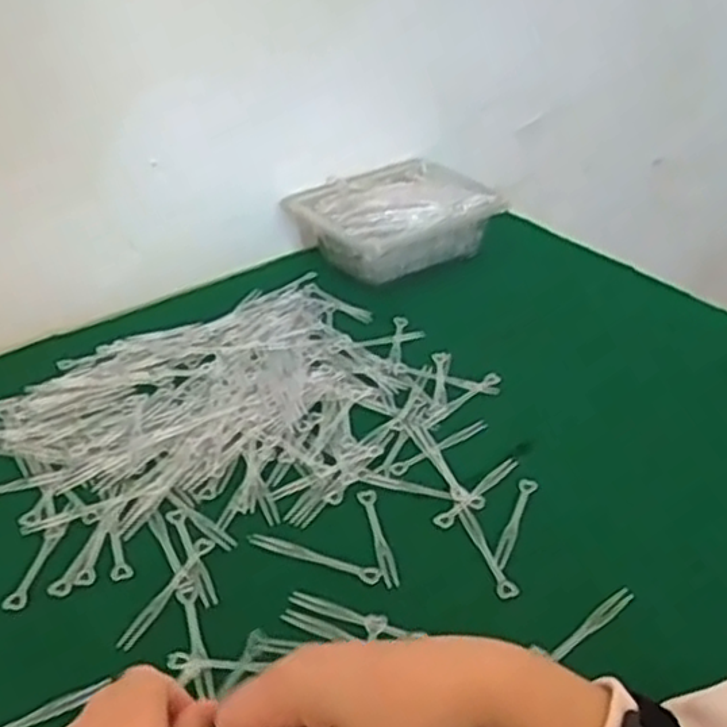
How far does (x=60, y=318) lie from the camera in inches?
29.93

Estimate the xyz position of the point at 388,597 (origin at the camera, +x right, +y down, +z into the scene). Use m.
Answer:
(0.015, 0.137, 0.517)

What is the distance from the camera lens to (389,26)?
852mm

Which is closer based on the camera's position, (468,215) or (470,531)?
(470,531)

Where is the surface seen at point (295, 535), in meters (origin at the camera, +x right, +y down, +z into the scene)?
(-0.042, 0.108, 0.562)

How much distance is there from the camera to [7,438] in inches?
25.44

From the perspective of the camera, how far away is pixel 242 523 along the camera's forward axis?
0.572m

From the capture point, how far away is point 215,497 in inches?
23.33

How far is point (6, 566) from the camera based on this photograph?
0.544 m

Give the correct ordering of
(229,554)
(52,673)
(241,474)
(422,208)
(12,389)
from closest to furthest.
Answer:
(52,673) → (229,554) → (241,474) → (12,389) → (422,208)

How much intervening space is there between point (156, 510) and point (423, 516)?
17.0 centimetres

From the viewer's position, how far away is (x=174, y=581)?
1.754 ft

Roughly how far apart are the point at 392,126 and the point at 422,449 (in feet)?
1.306

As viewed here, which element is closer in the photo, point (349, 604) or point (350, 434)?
point (349, 604)

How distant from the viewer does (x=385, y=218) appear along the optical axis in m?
0.791

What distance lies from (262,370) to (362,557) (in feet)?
0.653

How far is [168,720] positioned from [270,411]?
0.282 m

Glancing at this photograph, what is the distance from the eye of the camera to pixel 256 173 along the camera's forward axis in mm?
842

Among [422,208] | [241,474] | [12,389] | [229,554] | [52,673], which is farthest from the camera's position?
[422,208]

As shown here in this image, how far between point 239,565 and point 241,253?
37.2 centimetres

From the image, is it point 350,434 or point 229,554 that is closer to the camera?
point 229,554

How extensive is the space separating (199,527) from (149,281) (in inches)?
11.78

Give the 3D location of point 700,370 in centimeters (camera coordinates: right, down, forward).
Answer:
(26.8, 0.5, 68.9)
